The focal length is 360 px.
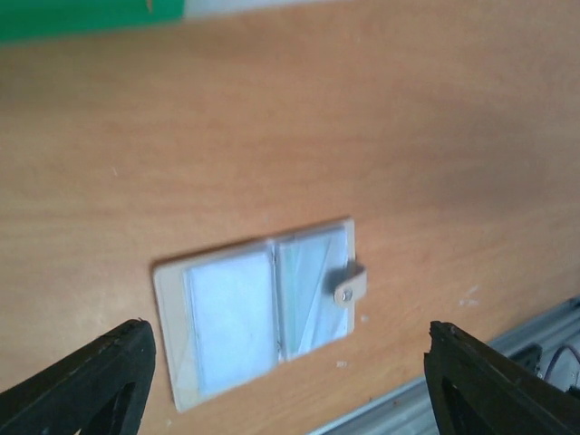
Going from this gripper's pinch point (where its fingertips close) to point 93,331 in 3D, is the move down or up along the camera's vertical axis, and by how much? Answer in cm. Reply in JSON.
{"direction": "down", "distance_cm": 3.3}

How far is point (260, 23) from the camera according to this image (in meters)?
0.218

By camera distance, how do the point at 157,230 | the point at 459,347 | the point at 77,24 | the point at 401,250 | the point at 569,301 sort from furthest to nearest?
the point at 569,301
the point at 401,250
the point at 157,230
the point at 77,24
the point at 459,347

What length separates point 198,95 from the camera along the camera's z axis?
0.207 meters

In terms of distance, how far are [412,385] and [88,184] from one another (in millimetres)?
382

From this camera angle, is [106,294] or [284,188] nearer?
[106,294]

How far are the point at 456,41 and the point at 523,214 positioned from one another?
0.255 meters

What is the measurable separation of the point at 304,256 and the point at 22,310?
0.171m

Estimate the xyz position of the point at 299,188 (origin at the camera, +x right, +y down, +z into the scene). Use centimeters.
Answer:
(0.9, -1.9, 25.8)

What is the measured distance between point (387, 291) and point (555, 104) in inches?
13.22

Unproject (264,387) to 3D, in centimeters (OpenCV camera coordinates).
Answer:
(-1.8, 13.6, 27.8)

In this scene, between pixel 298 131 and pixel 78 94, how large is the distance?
133 mm

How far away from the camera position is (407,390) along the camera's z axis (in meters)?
0.388

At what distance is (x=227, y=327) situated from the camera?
0.792 ft

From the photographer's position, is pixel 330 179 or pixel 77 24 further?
pixel 330 179

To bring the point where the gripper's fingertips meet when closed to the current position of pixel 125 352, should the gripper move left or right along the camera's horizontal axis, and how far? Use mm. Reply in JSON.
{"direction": "left", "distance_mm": 35}

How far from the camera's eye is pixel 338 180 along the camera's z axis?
10.85 inches

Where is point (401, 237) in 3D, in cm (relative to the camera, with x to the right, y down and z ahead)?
(10.7, 2.1, 33.0)

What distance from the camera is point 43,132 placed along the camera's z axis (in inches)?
6.73

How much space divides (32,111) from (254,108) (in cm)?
11.8

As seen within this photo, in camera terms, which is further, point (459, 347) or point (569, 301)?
point (569, 301)

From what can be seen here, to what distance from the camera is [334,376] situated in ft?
1.049

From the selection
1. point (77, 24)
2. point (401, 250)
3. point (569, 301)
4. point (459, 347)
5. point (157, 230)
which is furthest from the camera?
point (569, 301)

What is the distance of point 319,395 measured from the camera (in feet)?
1.029

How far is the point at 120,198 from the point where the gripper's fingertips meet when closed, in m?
0.143

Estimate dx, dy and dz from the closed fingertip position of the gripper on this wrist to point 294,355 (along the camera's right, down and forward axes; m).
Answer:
(0.005, 0.077, 0.182)

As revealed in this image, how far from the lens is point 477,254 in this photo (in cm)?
40.9
